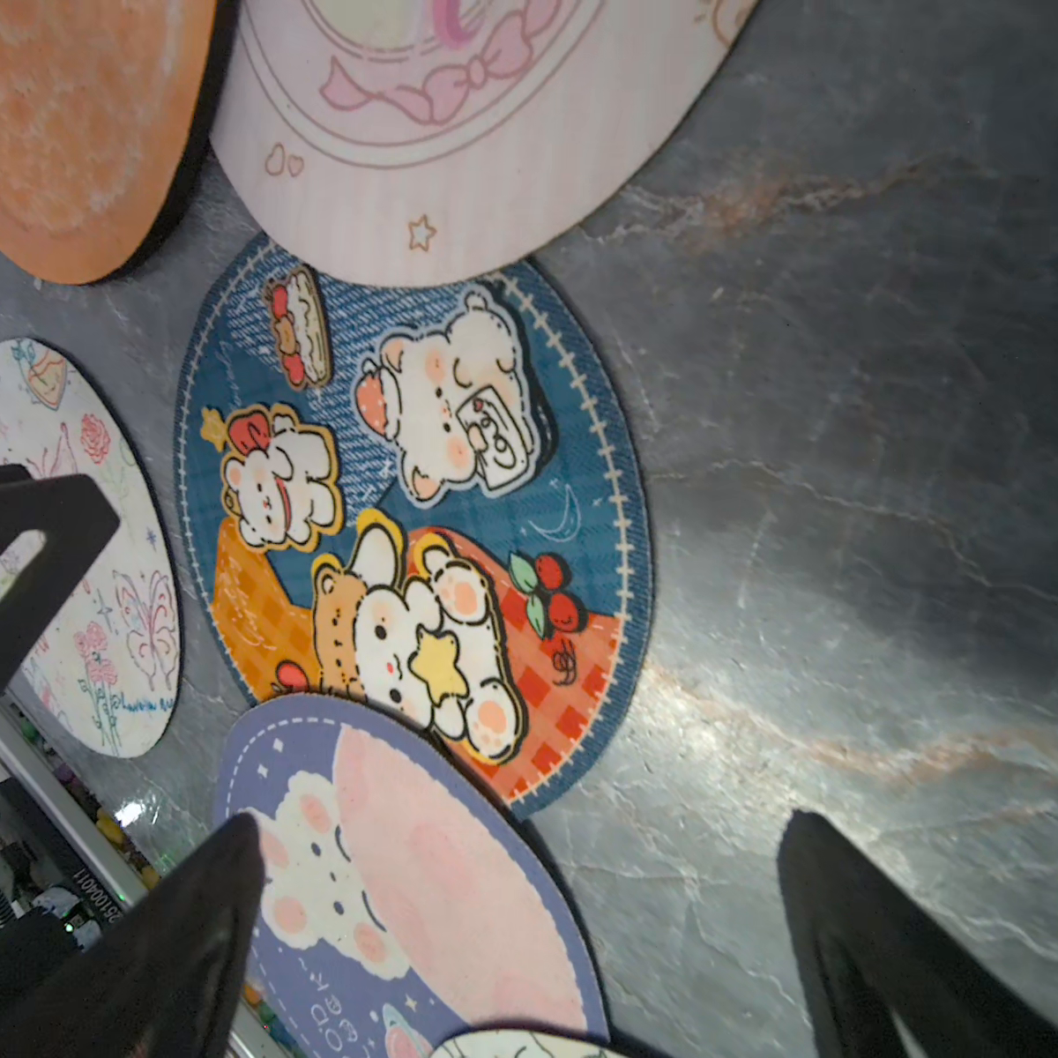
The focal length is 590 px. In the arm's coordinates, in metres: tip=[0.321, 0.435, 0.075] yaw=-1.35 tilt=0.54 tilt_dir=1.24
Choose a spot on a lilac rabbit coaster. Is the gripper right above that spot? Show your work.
Lilac rabbit coaster: at (401, 871)
Where the gripper would land: (628, 694)
Offset right in the image ≈ -0.079 m
Offset up in the image ≈ -0.081 m
Image right, in the arm's axes = (cos(yaw), sin(yaw)) = (cos(-1.35), sin(-1.35)) = (0.219, -0.976)
Image up, in the arm's axes = (-sin(yaw), cos(yaw)) = (0.976, 0.219)
Move = offset right × image right + offset up × image up = -0.079 × (0.219, -0.976) + (-0.081) × (0.976, 0.219) = (-0.096, 0.059) m
Goal = tip + move = (0.321, 0.435) + (-0.096, 0.059) = (0.225, 0.494) m
Distance to move = √((-0.096)² + 0.059²) = 0.113 m
Lined up (within 0.02 m)? 0.113 ≥ 0.02, so no
